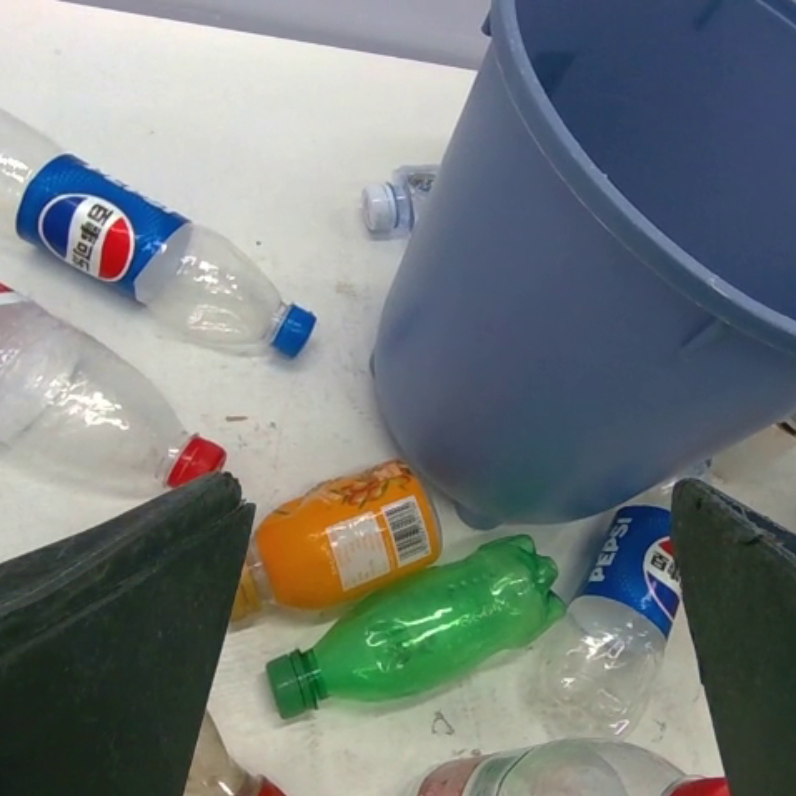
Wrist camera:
Input: Going to the orange juice bottle at (348, 537) and then back again, does the gripper move leftward first, in the camera's view?
Output: yes
Input: Suppose a pointer is wrongly resting on the green bottle at (475, 606) instead of the orange juice bottle at (348, 537). To fix it, should it slide left or right in the picture?
Output: left
